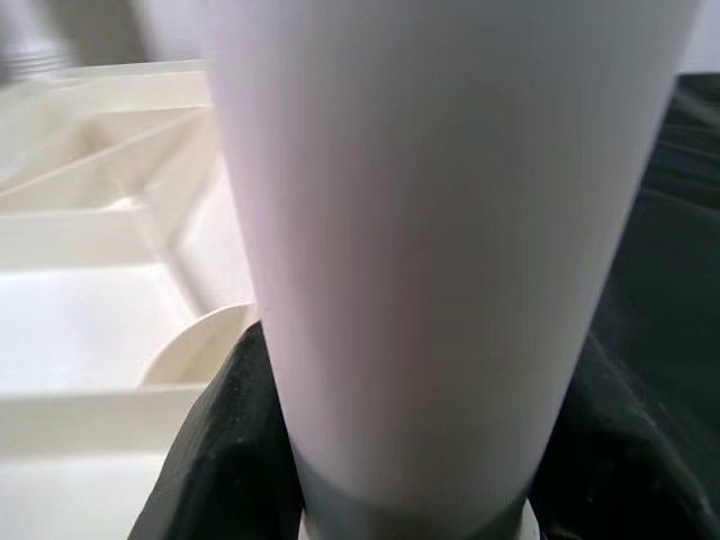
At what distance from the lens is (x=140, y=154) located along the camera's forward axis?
0.31 m

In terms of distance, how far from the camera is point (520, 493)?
5.9 centimetres

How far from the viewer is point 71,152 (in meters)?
0.31

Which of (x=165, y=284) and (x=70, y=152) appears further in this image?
(x=70, y=152)

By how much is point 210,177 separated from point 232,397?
0.822 feet

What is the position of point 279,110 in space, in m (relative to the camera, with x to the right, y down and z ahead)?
(-0.008, -0.016, 0.046)

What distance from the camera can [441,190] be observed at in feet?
0.15

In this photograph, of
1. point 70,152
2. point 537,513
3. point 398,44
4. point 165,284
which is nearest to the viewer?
point 398,44

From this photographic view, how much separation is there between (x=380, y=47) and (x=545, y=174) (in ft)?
0.07

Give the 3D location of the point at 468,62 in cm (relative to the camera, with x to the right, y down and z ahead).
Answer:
(1.0, -1.8, 4.1)

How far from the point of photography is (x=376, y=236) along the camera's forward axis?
0.05 metres

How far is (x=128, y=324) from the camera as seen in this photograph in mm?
186

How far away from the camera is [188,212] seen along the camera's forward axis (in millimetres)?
254

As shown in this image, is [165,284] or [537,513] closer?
[537,513]

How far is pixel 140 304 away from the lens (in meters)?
0.20

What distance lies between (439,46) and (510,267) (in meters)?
0.02

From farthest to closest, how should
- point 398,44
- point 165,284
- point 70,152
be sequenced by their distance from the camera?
1. point 70,152
2. point 165,284
3. point 398,44

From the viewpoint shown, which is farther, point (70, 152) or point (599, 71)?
point (70, 152)

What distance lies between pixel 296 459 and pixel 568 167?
4.9cm

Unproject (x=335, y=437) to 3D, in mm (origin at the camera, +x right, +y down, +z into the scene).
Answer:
(-3, 21, 54)

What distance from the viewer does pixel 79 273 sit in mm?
213

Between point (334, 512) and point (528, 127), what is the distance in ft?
0.17

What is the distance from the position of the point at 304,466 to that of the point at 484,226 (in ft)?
0.13
